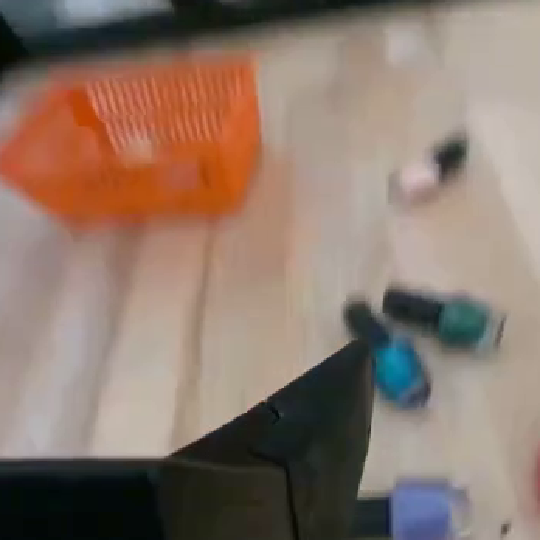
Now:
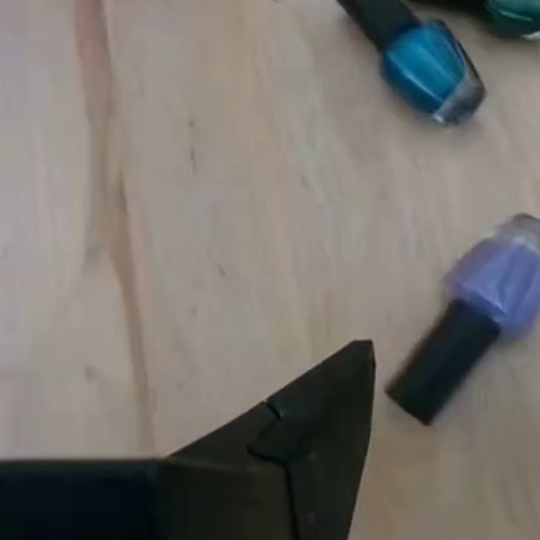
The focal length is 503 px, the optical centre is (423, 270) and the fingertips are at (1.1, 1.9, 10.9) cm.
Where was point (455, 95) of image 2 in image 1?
[409, 390]
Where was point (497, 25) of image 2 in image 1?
[445, 339]
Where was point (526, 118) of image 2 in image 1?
[465, 403]
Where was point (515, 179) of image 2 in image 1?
[453, 449]
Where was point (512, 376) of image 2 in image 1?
out of view
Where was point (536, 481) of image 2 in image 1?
out of view
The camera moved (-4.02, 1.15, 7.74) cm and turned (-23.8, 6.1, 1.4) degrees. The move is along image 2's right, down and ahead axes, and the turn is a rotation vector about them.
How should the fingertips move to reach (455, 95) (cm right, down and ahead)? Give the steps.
Match in image 1: (409, 390)
Lens distortion: small
With the camera's turn undone = (409, 390) rotated by (23.8, -6.1, -1.4) degrees = (355, 179)
Parallax in x = 355 - 455 = -100 px
Pixels from centre = 355 - 423 = -68 px
Depth = (focal length * move right - pixels from centre * move ahead) / parallax = (503 * (-4.02) - (-68) * 7.74) / (-100) = (-2022.06 - (-526.32)) / (-100) = -1495.74 / (-100) = 15.0 cm
Right of the camera = (x - centre x) * depth / focal length = (455 - 423) * 15.0 / 503 = 1.0 cm
Down from the camera = (y - centre y) * depth / focal length = (95 - 270) * 15.0 / 503 = -5.2 cm
Offset = (right, down, depth) - fingertips = (1.0, -5.2, 15.0) - (1.1, 1.9, 10.9) = (-0.1, -7.1, 4.1) cm
Is that point where the fingertips would close? no
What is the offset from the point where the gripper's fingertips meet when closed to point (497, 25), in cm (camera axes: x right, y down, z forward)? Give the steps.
Match in image 1: (445, 339)
Lens distortion: small
With the camera's turn undone = (445, 339) rotated by (23.8, -6.1, -1.4) degrees = (390, 126)
Parallax in x = 390 - 497 = -107 px
Pixels from centre = 390 - 423 = -33 px
Depth = (focal length * move right - pixels from centre * move ahead) / parallax = (503 * (-4.02) - (-33) * 7.74) / (-107) = (-2022.06 - (-255.42)) / (-107) = -1766.64 / (-107) = 16.5 cm
Right of the camera = (x - centre x) * depth / focal length = (497 - 423) * 16.5 / 503 = 2.4 cm
Down from the camera = (y - centre y) * depth / focal length = (25 - 270) * 16.5 / 503 = -8.0 cm
Offset = (right, down, depth) - fingertips = (2.4, -8.0, 16.5) - (1.1, 1.9, 10.9) = (1.3, -9.9, 5.6) cm
Is that point where the fingertips would close? no
